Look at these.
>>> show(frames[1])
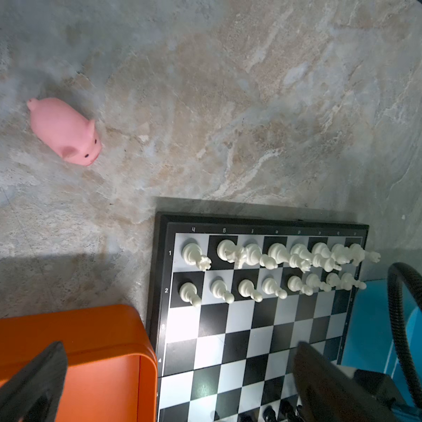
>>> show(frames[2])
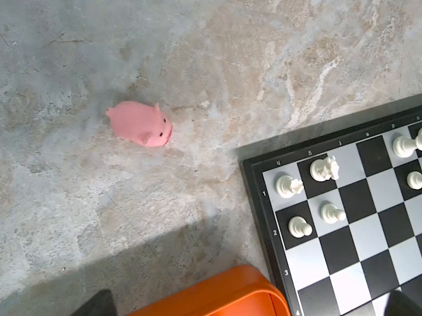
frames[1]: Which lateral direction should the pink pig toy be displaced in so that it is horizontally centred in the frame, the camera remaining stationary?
right

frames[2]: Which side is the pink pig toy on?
left

